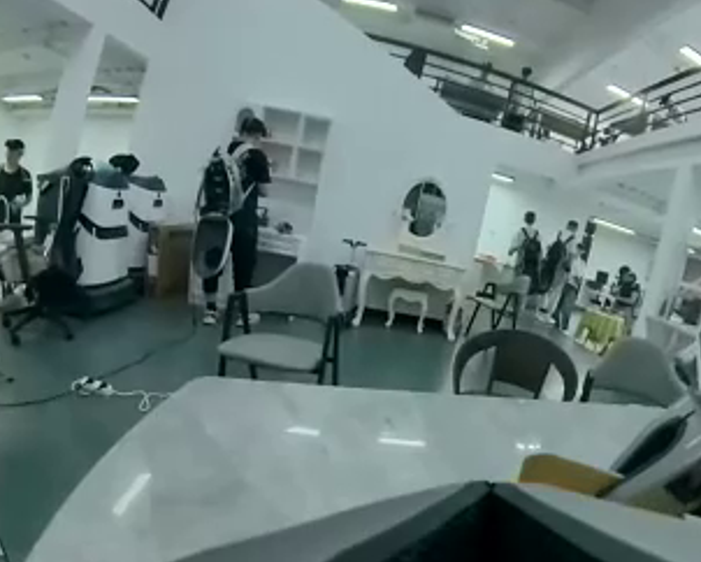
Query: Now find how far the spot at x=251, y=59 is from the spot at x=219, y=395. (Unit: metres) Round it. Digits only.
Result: 3.62
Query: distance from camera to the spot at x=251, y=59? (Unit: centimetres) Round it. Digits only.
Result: 327
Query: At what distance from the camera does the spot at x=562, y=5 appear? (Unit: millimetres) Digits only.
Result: 4465
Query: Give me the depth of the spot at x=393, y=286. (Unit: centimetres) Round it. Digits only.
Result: 345
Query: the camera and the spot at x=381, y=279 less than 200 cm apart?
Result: Nope.
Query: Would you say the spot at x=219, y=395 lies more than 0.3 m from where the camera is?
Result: Yep.
